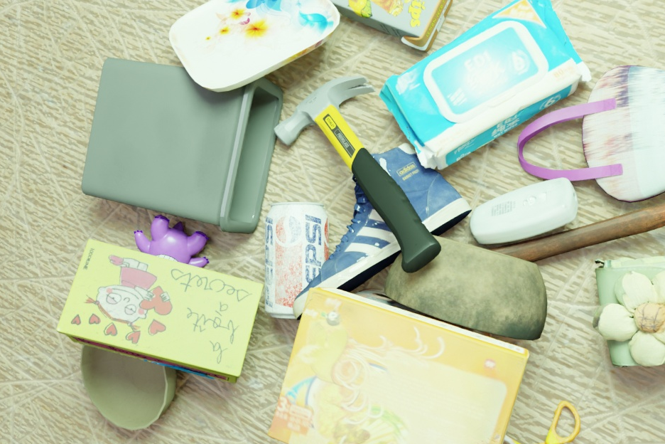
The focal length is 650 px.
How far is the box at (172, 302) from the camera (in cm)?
79.8
